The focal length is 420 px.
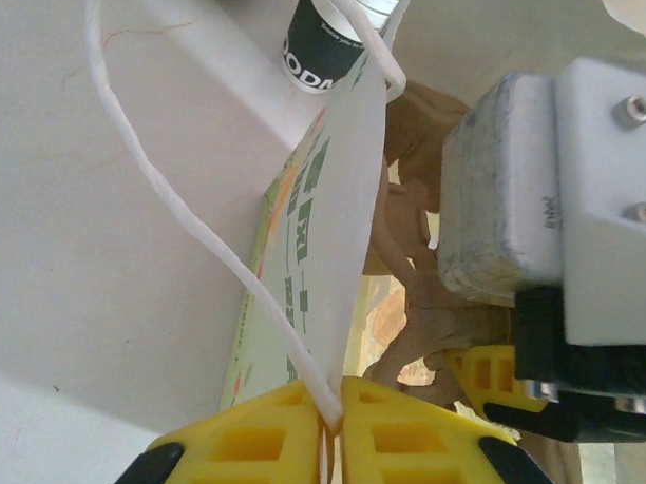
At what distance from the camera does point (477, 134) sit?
0.263 feet

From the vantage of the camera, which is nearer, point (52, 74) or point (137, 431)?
point (137, 431)

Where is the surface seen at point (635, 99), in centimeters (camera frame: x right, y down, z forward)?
(5.0, -2.3, 6.6)

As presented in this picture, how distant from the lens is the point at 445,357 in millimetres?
169

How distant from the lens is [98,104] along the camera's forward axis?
0.319 meters

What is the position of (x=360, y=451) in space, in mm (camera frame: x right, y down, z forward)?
(6, 31, 61)

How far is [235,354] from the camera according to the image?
0.975 ft

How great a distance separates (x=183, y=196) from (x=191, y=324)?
3.97 inches

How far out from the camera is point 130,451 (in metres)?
0.276

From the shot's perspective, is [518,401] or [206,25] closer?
[518,401]

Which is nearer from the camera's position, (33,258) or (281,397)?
(281,397)

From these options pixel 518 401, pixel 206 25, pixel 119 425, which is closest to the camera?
pixel 518 401

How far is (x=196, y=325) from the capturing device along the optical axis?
0.313 metres

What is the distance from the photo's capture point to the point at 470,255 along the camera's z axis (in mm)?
75

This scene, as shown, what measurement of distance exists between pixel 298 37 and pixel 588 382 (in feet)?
1.148

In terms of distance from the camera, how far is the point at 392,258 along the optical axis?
6.03 inches

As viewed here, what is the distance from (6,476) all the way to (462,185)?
1.025 ft

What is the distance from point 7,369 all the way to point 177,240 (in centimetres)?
13.4

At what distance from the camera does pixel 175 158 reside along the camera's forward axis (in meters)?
0.335

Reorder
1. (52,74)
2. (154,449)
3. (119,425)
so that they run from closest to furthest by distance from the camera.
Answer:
(154,449), (119,425), (52,74)

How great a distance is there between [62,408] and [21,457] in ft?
0.105

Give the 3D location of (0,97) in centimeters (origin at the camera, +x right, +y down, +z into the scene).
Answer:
(-22.8, -10.2, 29.1)

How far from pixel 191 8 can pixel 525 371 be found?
0.408 meters
